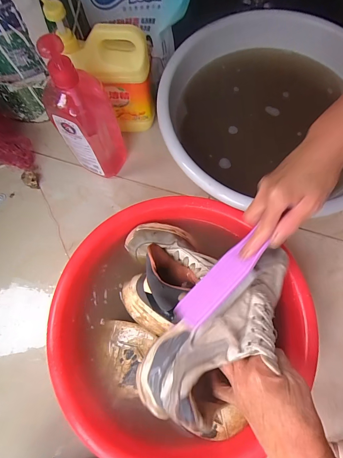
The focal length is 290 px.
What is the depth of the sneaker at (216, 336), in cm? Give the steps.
Edge pixels: (137, 390), (287, 261)
Physical span across the view ≈ 23.2 cm
Apparent span = √((287 - 137)² + (390 - 261)²) = 198 px
Distance = focal length · physical span / apparent span = 290 · 23.2 / 198 = 34.0 cm
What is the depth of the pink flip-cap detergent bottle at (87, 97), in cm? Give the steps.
Edge pixels: (36, 42), (121, 167)
Physical span across the view ≈ 25.7 cm
Apparent span = √((121 - 36)² + (167 - 42)²) = 151 px
Distance = focal length · physical span / apparent span = 290 · 25.7 / 151 = 49.4 cm
